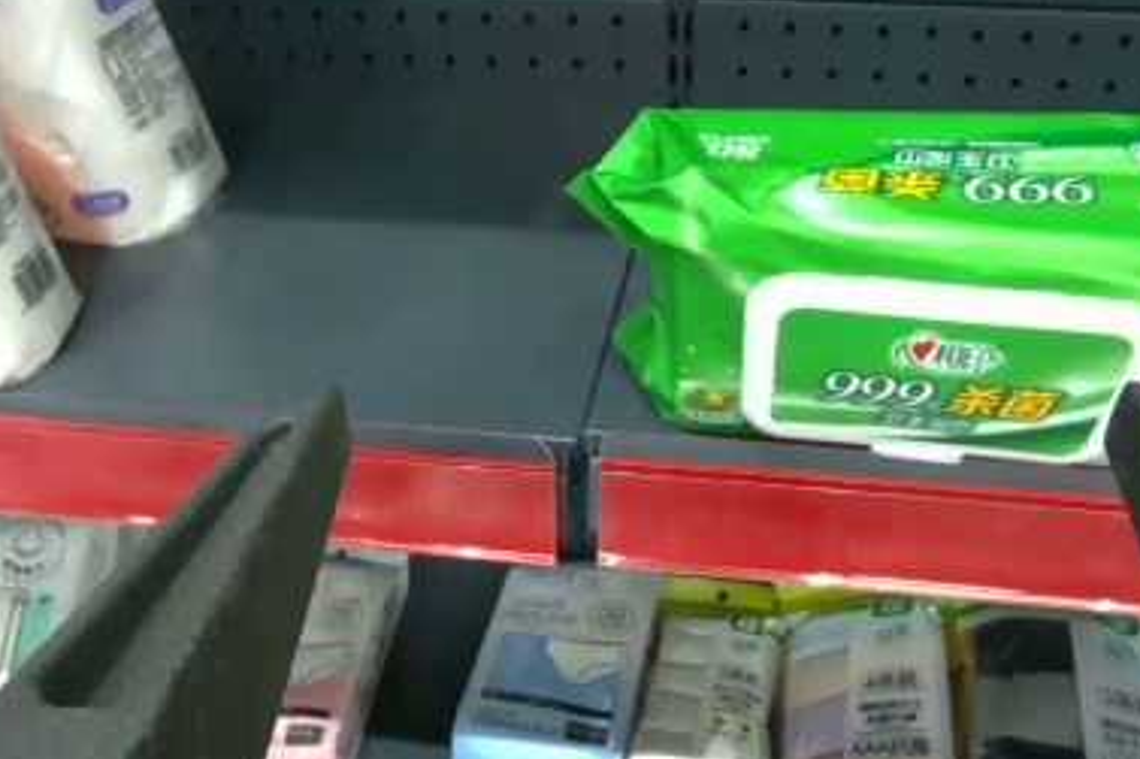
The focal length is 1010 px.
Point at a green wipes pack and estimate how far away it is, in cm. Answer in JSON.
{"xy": [935, 270], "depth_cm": 26.7}
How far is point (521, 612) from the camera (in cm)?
73.2
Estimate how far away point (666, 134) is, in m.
0.30
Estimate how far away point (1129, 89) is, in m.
0.51
